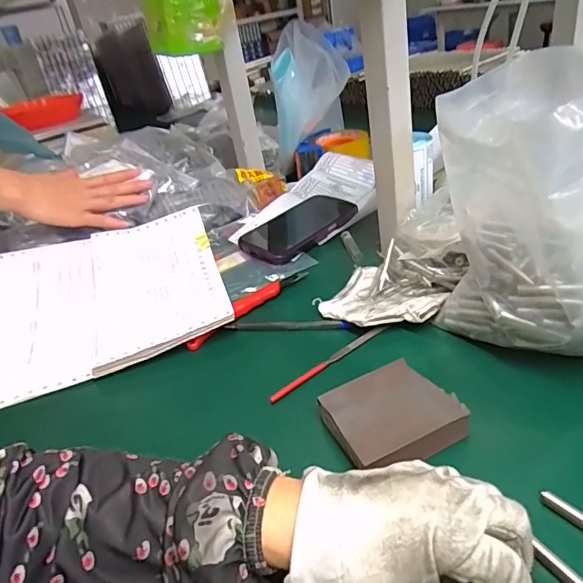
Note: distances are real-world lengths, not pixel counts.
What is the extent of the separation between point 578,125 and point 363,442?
23.0 centimetres

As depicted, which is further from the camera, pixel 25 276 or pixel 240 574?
pixel 25 276

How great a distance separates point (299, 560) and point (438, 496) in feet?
0.237

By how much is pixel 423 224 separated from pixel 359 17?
97.0 centimetres

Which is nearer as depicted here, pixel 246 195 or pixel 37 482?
pixel 37 482

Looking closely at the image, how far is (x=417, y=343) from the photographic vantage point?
1.447 ft

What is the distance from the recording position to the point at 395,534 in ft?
0.734

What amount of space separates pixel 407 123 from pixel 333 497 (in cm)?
37.0

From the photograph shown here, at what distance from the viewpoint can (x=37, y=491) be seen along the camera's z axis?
26.6 centimetres

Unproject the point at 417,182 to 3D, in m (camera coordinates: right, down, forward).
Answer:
(0.155, -0.134, 0.583)

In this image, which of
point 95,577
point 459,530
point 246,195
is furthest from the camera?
point 246,195

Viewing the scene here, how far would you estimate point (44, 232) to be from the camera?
63.7cm

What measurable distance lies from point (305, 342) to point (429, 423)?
0.557 feet

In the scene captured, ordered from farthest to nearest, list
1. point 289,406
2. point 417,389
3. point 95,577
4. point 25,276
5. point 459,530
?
point 25,276 > point 289,406 > point 417,389 > point 95,577 > point 459,530

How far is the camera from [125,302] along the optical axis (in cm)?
54.3

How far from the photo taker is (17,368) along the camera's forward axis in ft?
1.578

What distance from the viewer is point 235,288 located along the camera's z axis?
551 millimetres

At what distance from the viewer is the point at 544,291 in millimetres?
336

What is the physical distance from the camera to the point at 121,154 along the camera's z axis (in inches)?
29.27

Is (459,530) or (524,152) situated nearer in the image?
(459,530)

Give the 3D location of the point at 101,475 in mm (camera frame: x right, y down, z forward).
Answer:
(-104, 100, 271)

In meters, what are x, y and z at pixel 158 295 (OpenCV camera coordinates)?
(-0.152, 0.004, 0.554)

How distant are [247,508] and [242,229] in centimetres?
43.8
